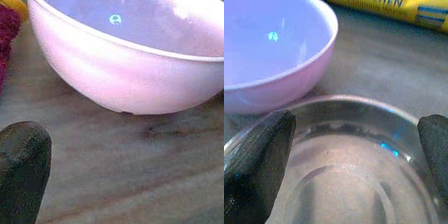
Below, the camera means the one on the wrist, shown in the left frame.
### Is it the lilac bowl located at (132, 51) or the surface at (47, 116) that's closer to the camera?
The lilac bowl located at (132, 51).

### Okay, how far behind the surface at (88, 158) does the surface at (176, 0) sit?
Approx. 8.3 cm.

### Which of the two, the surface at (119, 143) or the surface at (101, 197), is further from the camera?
The surface at (119, 143).

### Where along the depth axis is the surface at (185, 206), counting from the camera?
Approx. 16.0 cm.

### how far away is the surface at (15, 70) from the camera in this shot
Approx. 21.9 cm.

